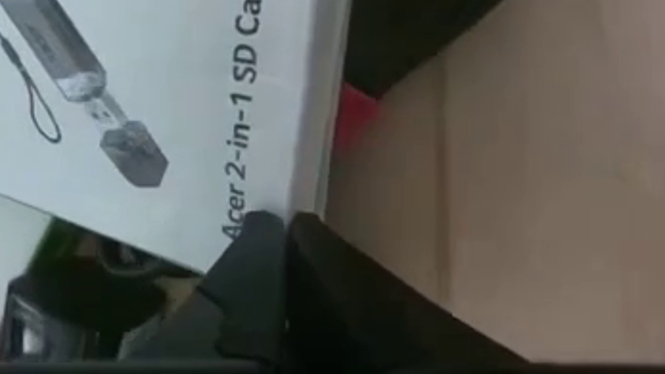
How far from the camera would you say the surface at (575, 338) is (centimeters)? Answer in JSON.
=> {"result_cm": 14}
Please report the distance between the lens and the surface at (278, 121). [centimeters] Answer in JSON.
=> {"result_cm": 11}
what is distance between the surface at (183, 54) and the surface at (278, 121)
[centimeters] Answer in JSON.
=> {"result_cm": 2}
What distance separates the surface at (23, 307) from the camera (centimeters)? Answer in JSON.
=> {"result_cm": 14}
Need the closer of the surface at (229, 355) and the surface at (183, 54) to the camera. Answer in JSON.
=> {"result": "surface at (229, 355)"}
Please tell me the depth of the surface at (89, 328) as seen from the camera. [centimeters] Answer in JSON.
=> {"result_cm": 13}
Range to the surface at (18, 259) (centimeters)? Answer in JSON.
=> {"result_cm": 16}
